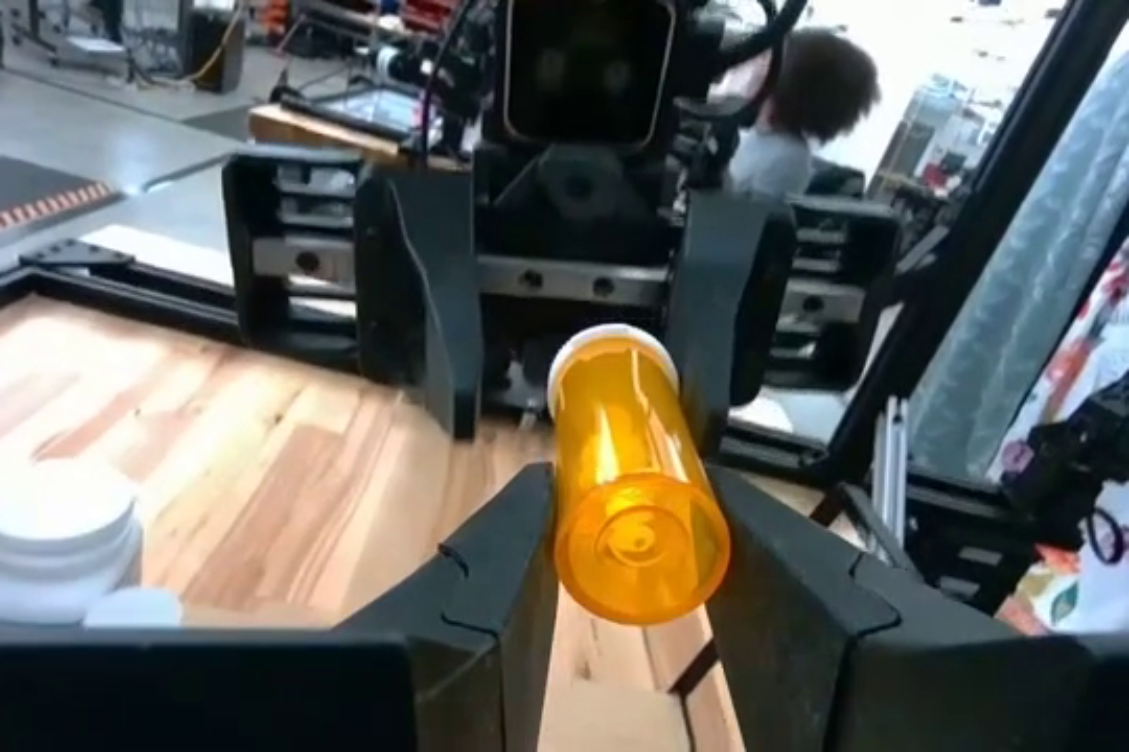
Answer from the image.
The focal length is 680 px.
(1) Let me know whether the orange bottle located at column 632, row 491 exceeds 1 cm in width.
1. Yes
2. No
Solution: 1.
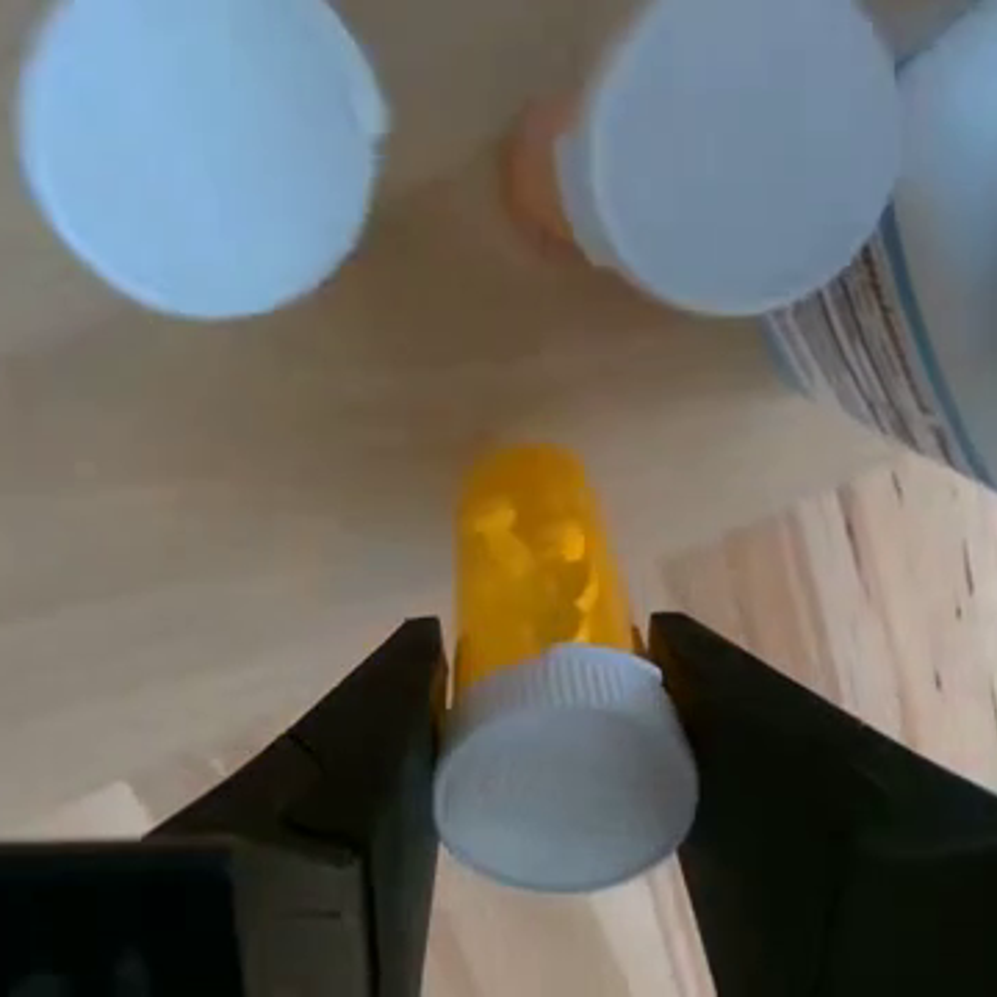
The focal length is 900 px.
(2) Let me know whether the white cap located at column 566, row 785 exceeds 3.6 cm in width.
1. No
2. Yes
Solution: 1.
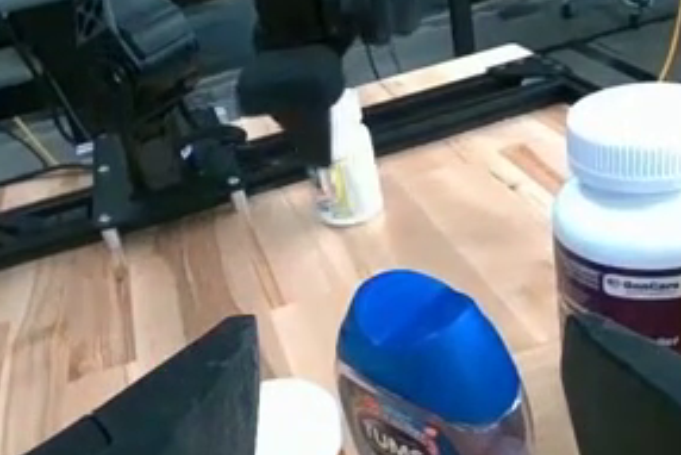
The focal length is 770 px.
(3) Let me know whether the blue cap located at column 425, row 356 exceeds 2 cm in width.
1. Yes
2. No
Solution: 1.
